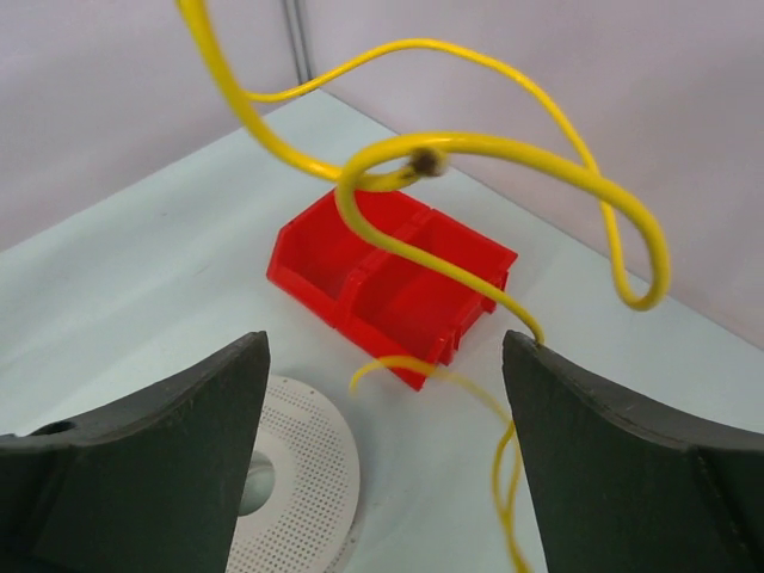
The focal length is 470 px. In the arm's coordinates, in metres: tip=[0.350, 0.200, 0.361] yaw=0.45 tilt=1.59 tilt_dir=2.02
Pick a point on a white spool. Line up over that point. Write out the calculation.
White spool: at (295, 534)
Going straight down, the gripper lands at: (399, 559)
Error right in the image ≈ -0.082 m
Error up in the image ≈ 0.006 m
Image right, in the arm's axes = (cos(yaw), sin(yaw)) = (cos(0.45), sin(0.45)) = (0.900, 0.435)
Image up, in the arm's axes = (-sin(yaw), cos(yaw)) = (-0.435, 0.900)
Move = error right * image right + error up * image up = -0.082 * (0.900, 0.435) + 0.006 * (-0.435, 0.900) = (-0.076, -0.030) m
Goal = tip + move = (0.350, 0.200) + (-0.076, -0.030) = (0.274, 0.170) m
Length of the move = sqrt((-0.076)^2 + (-0.030)^2) = 0.082 m
Lined up before moving (within 0.02 m)? 0.082 >= 0.02, so no
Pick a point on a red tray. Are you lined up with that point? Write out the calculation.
Red tray: at (390, 305)
Going straight down, the gripper lands at: (399, 559)
Error right in the image ≈ -0.007 m
Error up in the image ≈ 0.271 m
Image right, in the arm's axes = (cos(yaw), sin(yaw)) = (cos(0.45), sin(0.45)) = (0.900, 0.435)
Image up, in the arm's axes = (-sin(yaw), cos(yaw)) = (-0.435, 0.900)
Move = error right * image right + error up * image up = -0.007 * (0.900, 0.435) + 0.271 * (-0.435, 0.900) = (-0.124, 0.241) m
Goal = tip + move = (0.350, 0.200) + (-0.124, 0.241) = (0.226, 0.441) m
Length of the move = sqrt((-0.124)^2 + 0.241^2) = 0.271 m
Lined up (within 0.02 m)? 0.271 >= 0.02, so no
